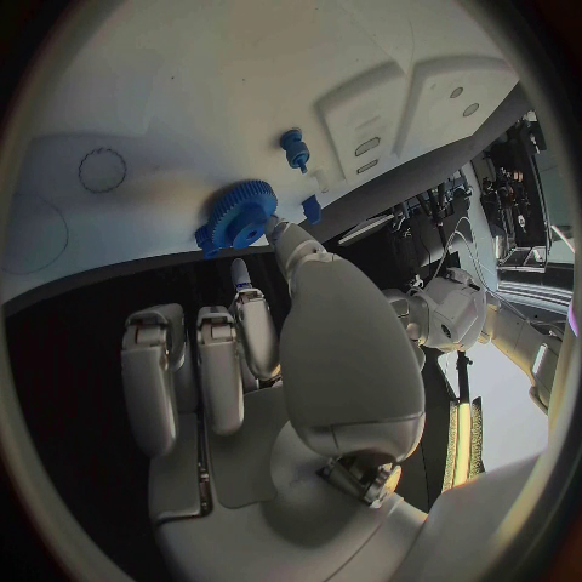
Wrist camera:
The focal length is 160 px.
Operator: which one is more distant the surface at (391,264) or the surface at (210,220)
Robot: The surface at (391,264).
Operator: The surface at (199,255) or the blue gear near (237,218): which one is farther away from the camera?
Robot: The surface at (199,255).
Operator: Please determine how far apart the surface at (199,255) and the surface at (210,220) are. No need to be exact.
Robot: ~0.09 meters.
